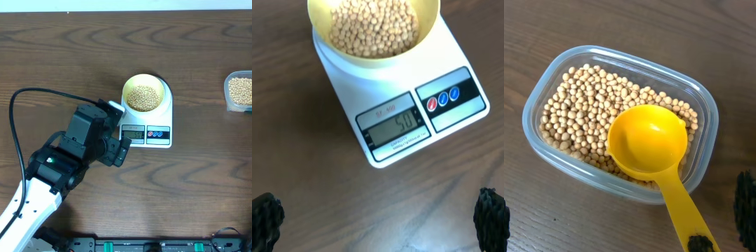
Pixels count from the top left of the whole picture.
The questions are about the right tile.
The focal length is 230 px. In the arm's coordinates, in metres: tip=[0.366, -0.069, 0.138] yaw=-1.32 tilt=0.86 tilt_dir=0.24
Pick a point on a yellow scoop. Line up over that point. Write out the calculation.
Yellow scoop: at (657, 154)
Where the gripper would land: (611, 220)
Gap right in the picture ≈ 0.042 m
Gap up in the picture ≈ 0.054 m
Picture right, in the arm's axes = (cos(yaw), sin(yaw)) = (cos(-1.32), sin(-1.32)) = (0.248, -0.969)
Picture up, in the arm's axes = (-sin(yaw), cos(yaw)) = (0.969, 0.248)
Move = gap right × picture right + gap up × picture up = 0.042 × (0.248, -0.969) + 0.054 × (0.969, 0.248) = (0.063, -0.027) m
Goal = tip + move = (0.366, -0.069) + (0.063, -0.027) = (0.429, -0.096) m
Length of the move = √(0.063² + (-0.027)²) = 0.069 m
Lined up already (within 0.02 m)? 0.069 ≥ 0.02, so no
